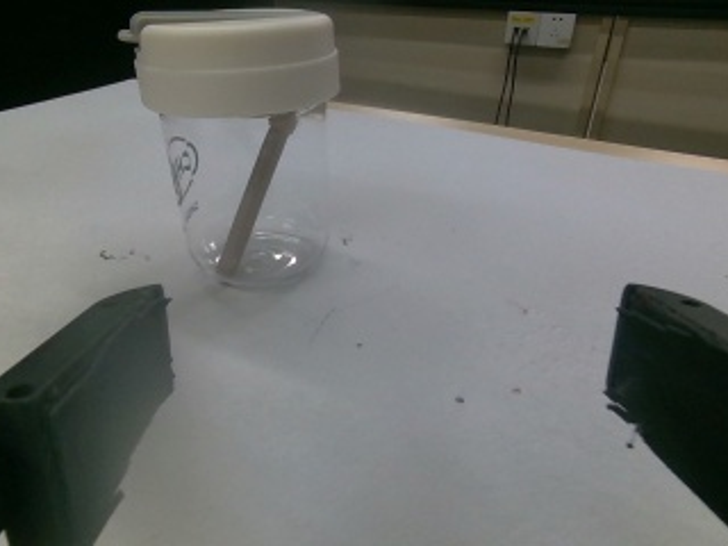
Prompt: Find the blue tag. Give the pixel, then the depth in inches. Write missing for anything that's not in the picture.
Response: missing

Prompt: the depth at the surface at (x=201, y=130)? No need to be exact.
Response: Approx. 7 in.

